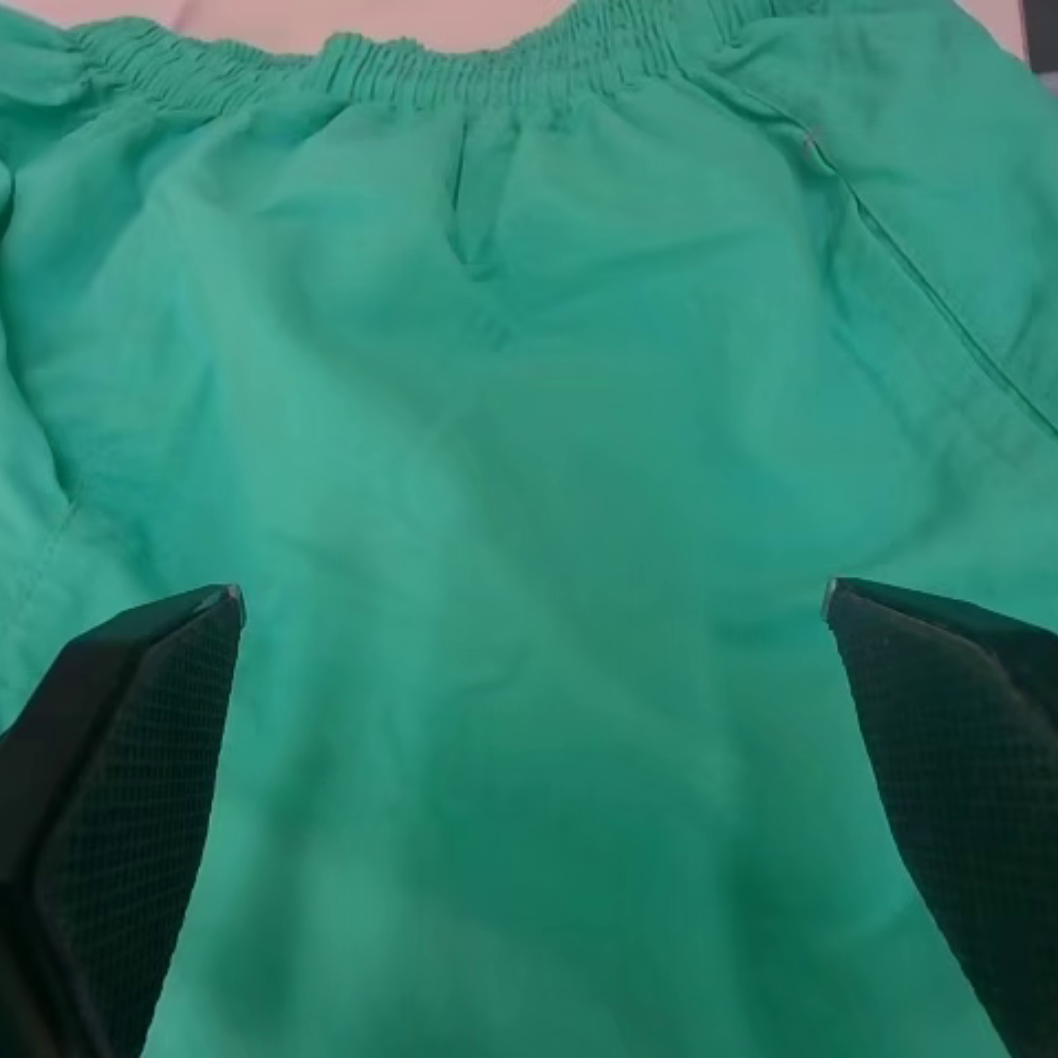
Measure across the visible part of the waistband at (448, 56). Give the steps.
Physical size ≈ 17.8 cm
Endpoints: (104, 70), (718, 46)
Apparent size = sqrt((718 - 104)^2 + (70 - 46)^2) = 614 px
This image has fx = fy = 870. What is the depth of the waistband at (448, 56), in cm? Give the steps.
Distance from the camera = focal length * physical size / apparent size = 870 * 17.8 / 614 = 25.2 cm
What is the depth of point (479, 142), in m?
0.228
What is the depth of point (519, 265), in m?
0.203
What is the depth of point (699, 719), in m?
0.150
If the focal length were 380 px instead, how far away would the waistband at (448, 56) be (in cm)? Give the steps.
Distance from the camera = focal length * physical size / apparent size = 380 * 17.8 / 614 = 11.0 cm
